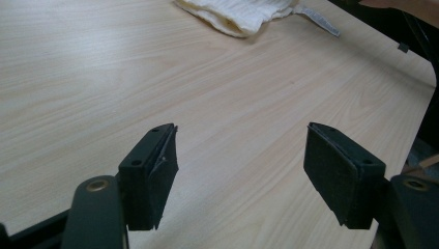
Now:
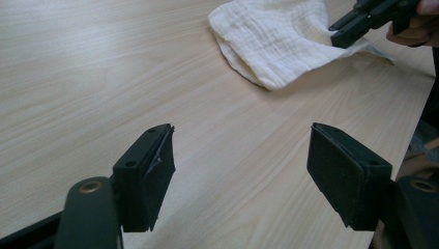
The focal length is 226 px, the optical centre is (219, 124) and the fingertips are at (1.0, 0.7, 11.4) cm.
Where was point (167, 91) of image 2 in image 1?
[178, 94]
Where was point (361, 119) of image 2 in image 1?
[362, 131]
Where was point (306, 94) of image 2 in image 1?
[312, 104]
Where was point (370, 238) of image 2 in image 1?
[369, 243]
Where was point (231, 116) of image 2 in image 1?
[239, 120]
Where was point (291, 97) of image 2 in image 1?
[298, 105]
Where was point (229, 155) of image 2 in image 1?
[237, 157]
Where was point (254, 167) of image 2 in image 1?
[260, 169]
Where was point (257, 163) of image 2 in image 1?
[263, 166]
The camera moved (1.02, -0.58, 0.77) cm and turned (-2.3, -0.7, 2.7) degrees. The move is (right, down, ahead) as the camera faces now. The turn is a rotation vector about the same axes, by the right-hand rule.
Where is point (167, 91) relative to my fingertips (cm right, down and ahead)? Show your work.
In image 1: (178, 94)
Lens distortion: small
Corrected for the turn = (178, 94) rotated by (2.3, 0.7, -2.7) degrees = (179, 87)
Parallax in x = 179 − 167 = 12 px
Pixels from centre = 179 − 219 = -40 px
Depth = (focal length × move right − pixels from centre × move ahead) / parallax = (226 × 1.02 − (-40) × 0.77) / 12 = (230.52 − (-30.8)) / 12 = 261.32 / 12 = 21.8 cm
Right of the camera = (x − centre x) × depth / focal length = (167 − 219) × 21.8 / 226 = -5.0 cm
Down from the camera = (y − centre y) × depth / focal length = (91 − 124) × 21.8 / 226 = -3.2 cm
From the fingertips = (right, down, depth) − fingertips = (-5.0, -3.2, 21.8) − (1.0, 0.7, 11.4) = (-6.0, -3.9, 10.4) cm
Between the fingers? no
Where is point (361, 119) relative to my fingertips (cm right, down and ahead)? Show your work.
In image 1: (362, 131)
Lens distortion: small
Corrected for the turn = (362, 131) rotated by (2.3, 0.7, -2.7) degrees = (366, 115)
Parallax in x = 366 − 361 = 5 px, too small to triangulate
Depth ≈ 25.1 cm
Right of the camera ≈ 16.0 cm
Down from the camera ≈ -0.5 cm
From the fingertips = (right, down, depth) − fingertips = (16.0, -0.5, 25.1) − (1.0, 0.7, 11.4) = (15.0, -1.2, 13.7) cm
Between the fingers? no
